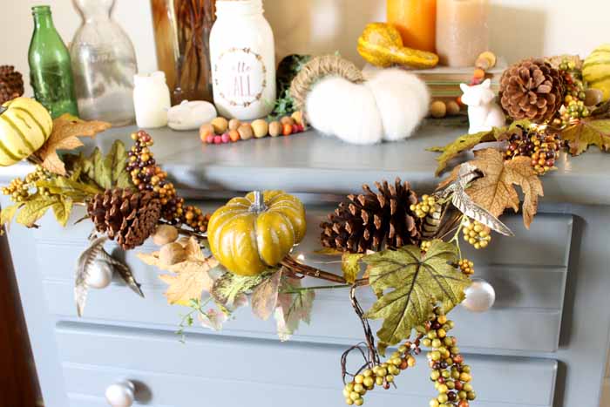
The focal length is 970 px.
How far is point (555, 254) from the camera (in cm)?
122.4
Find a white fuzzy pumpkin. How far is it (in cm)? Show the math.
Pixel: (369, 106)
Opposite edges: (307, 111), (429, 102)
Apparent span = √((429 − 307)² + (111 − 102)²) = 122 px
Physical span ≈ 16.8 cm
Depth = focal length × physical span ÷ apparent span = 970 × 16.8 ÷ 122 = 133.6 cm
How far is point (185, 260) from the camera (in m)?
1.25
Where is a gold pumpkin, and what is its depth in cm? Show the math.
Pixel: (256, 231)
Opposite edges: (212, 253), (303, 207)
Apparent span = √((303 − 212)² + (253 − 207)²) = 102 px
Physical span ≈ 12.3 cm
Depth = focal length × physical span ÷ apparent span = 970 × 12.3 ÷ 102 = 117.0 cm
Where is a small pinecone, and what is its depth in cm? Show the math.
Pixel: (374, 220)
Opposite edges: (321, 237), (416, 201)
Apparent span = √((416 − 321)² + (237 − 201)²) = 102 px
Physical span ≈ 12.4 cm
Depth = focal length × physical span ÷ apparent span = 970 × 12.4 ÷ 102 = 117.9 cm
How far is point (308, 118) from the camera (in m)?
1.40
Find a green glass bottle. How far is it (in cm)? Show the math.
Pixel: (50, 66)
Opposite edges: (37, 6), (60, 115)
Apparent span = √((60 − 37)² + (115 − 6)²) = 111 px
Physical span ≈ 16.5 cm
Depth = focal length × physical span ÷ apparent span = 970 × 16.5 ÷ 111 = 144.2 cm
